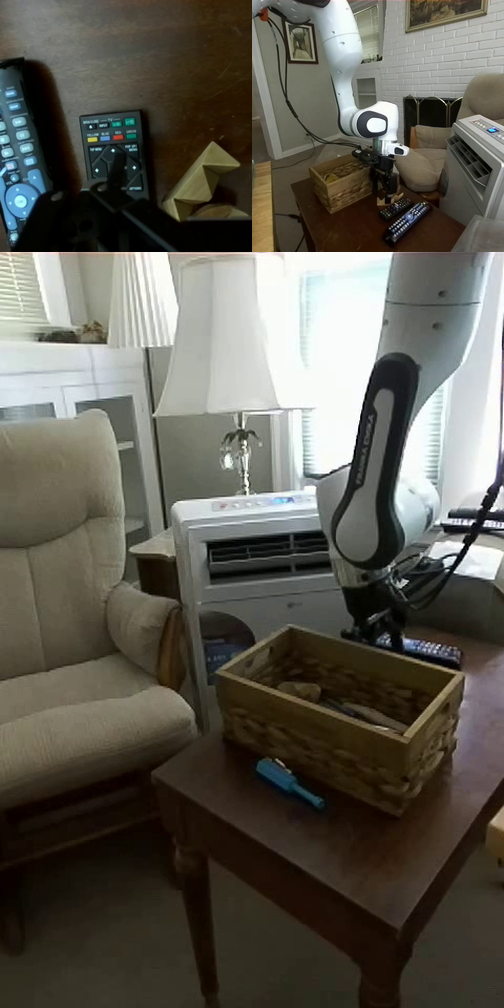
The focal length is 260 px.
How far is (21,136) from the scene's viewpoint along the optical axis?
18.5 cm

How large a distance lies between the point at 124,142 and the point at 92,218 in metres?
0.07

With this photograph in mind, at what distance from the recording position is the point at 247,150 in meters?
0.18

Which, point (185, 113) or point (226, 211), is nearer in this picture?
point (226, 211)

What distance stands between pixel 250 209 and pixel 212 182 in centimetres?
4.2

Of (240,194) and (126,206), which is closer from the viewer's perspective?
(126,206)

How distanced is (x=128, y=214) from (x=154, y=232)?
13 millimetres

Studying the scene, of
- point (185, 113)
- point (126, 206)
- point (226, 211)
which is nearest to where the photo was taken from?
point (126, 206)

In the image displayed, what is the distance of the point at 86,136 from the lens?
185 mm

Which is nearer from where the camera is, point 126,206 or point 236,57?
point 126,206

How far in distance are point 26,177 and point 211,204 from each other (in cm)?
13.3

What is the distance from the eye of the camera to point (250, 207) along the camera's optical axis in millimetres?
185

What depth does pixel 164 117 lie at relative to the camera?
191 mm

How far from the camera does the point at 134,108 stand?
19.5 centimetres

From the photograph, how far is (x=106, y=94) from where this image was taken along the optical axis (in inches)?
7.79

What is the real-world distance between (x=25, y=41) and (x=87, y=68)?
5.4 centimetres

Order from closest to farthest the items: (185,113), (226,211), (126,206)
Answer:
(126,206), (226,211), (185,113)

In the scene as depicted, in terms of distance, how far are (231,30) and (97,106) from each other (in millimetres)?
112

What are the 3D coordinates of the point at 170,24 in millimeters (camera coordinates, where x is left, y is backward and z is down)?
(-32, -182, -73)

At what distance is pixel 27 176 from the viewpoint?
18.9 centimetres

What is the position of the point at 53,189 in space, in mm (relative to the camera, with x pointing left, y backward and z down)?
(53, -193, 46)

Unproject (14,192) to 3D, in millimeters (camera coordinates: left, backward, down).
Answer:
(79, -191, 47)

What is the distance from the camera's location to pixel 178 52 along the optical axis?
0.601ft
